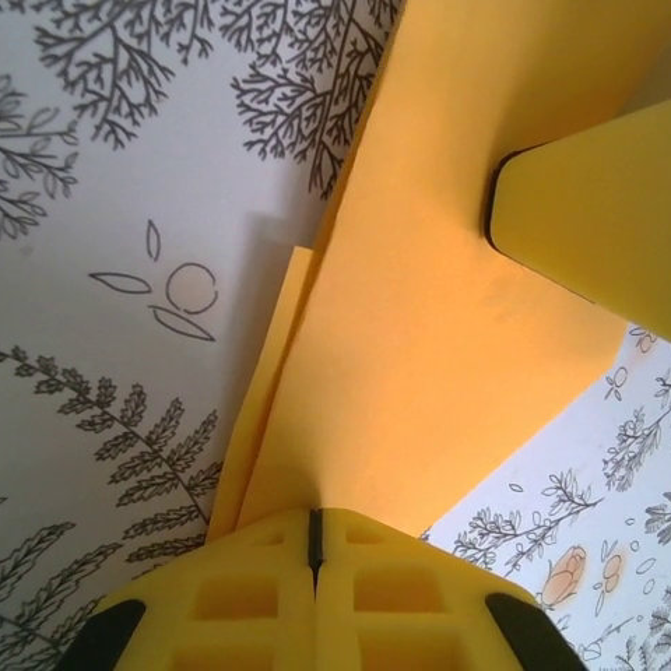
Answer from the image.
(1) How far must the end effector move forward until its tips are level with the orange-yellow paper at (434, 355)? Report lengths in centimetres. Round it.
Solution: I'd say 2 centimetres.
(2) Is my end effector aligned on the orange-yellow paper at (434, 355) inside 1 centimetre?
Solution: no
